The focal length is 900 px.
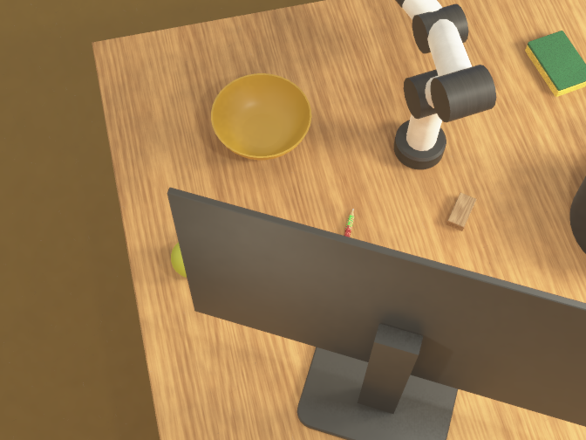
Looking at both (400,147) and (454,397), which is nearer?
(454,397)

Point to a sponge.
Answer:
(559,63)

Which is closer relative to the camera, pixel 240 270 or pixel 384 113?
pixel 240 270

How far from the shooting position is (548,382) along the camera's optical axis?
110.4cm

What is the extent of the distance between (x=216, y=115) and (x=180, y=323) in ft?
1.182

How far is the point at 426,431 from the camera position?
4.292 ft

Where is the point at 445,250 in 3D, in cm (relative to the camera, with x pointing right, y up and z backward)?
(24.5, -4.8, -145.1)

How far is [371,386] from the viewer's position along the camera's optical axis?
123.6 centimetres

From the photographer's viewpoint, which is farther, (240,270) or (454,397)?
(454,397)

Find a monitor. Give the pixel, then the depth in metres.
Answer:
[405, 318], 1.061 metres

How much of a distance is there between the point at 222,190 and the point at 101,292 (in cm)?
78.1

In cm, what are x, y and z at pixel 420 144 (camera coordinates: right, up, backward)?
(20.9, 12.3, -147.7)

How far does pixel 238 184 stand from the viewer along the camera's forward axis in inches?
59.10

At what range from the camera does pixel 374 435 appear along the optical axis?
4.282ft

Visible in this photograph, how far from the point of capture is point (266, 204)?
148.5 cm

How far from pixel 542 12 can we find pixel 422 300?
0.880 metres

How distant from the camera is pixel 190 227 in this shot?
1.020 metres

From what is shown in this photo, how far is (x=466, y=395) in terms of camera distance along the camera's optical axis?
1344 mm

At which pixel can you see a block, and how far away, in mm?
(461, 211), 1465 mm

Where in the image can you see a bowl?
(261, 116)

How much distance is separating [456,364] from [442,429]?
0.206 metres
